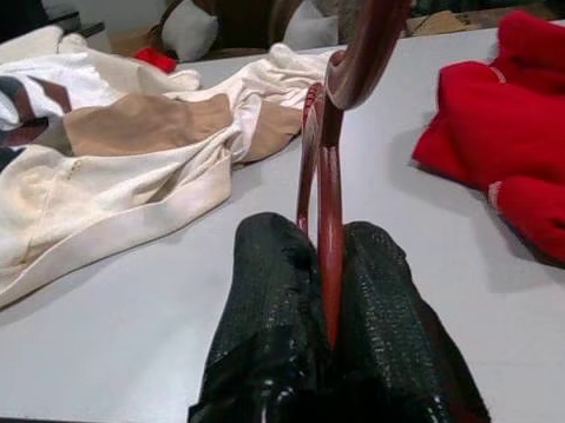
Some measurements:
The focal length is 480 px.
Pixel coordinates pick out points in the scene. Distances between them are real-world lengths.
the spot at (449, 153) ↔ the spot at (286, 256) distance: 34.1 cm
the spot at (435, 190) distance to camera: 37.7 cm
the spot at (72, 87)-the spot at (449, 153) closer to camera: The spot at (449, 153)
estimated 3D distance, the spot at (520, 140) to the spot at (72, 87): 40.8 cm
closer one (the spot at (520, 140), the spot at (190, 375)): The spot at (190, 375)
viewer distance to the spot at (33, 246): 33.3 cm
point-to-point distance the spot at (435, 190)–the spot at (33, 246): 29.7 cm
